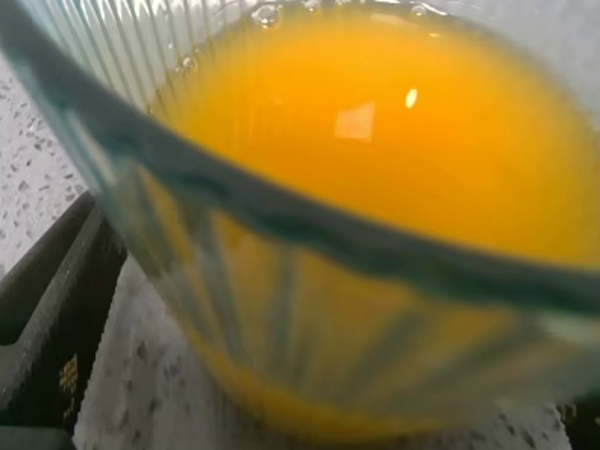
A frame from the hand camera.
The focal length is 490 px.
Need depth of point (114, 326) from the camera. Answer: Approximately 4.8 in.
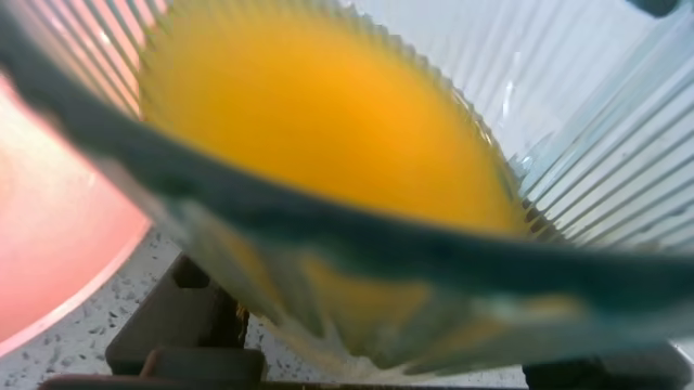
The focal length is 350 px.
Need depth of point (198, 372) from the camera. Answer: Approximately 2.4 in.
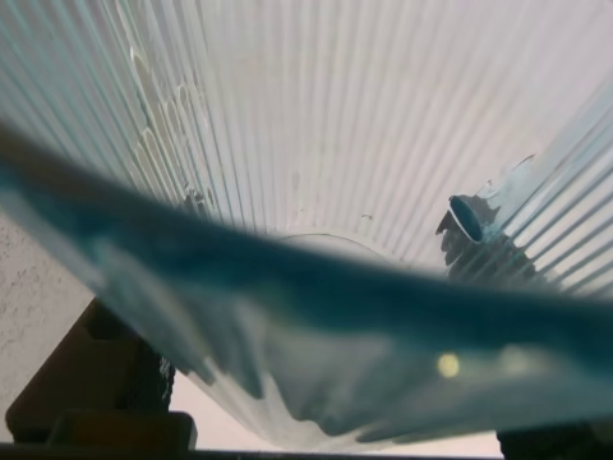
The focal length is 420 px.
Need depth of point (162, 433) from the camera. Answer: Approximately 2.4 in.
